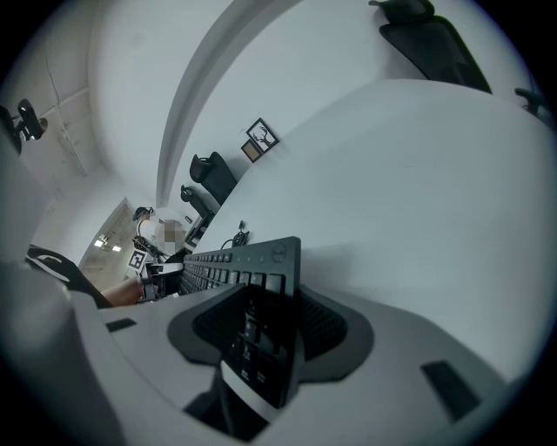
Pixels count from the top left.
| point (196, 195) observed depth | 136.3 cm |
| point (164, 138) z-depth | 80.3 cm |
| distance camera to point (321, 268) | 10.2 cm |
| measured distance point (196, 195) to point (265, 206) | 144.5 cm |
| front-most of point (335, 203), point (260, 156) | point (335, 203) |
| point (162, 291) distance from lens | 31.9 cm |
